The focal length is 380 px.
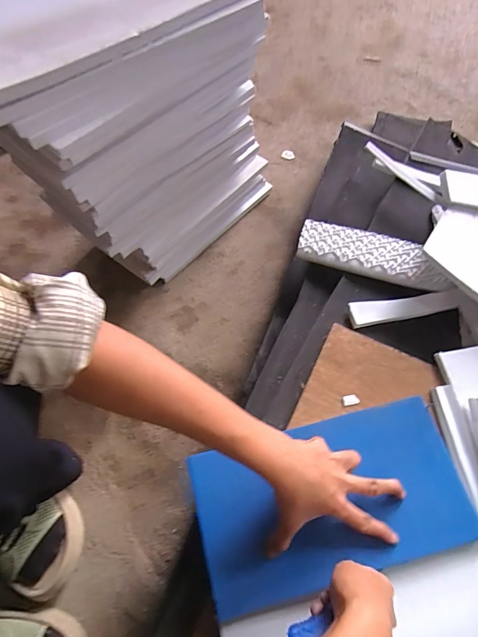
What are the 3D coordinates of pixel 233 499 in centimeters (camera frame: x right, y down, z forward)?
(-0.6, 19.2, 40.5)

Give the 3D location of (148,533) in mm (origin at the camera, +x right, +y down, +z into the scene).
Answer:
(-121, 285, 502)

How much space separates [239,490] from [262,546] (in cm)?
5.7

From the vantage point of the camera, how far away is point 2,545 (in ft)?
1.42

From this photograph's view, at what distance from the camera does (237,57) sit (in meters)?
0.43

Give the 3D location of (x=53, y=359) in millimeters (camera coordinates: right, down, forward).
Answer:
(-116, 25, 233)

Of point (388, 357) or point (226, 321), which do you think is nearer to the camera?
point (388, 357)

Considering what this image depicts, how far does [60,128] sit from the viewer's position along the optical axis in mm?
318

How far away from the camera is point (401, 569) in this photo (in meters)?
0.40

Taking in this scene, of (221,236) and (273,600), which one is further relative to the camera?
(221,236)

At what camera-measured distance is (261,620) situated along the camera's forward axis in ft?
1.23

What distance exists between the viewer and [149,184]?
485 millimetres

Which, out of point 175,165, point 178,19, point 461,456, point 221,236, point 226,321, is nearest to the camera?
point 178,19

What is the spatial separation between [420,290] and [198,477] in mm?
401

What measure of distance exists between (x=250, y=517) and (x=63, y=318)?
0.29m

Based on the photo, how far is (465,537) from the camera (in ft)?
1.31

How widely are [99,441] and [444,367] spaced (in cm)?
48.3

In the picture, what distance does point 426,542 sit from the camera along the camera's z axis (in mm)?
398

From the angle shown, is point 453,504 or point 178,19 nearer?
point 178,19

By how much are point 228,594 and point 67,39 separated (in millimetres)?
520

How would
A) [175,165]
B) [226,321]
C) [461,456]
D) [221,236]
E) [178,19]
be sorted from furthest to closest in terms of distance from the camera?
[221,236] > [226,321] > [175,165] > [461,456] > [178,19]

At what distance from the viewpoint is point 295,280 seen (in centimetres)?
60.0

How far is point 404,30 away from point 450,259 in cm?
87.0
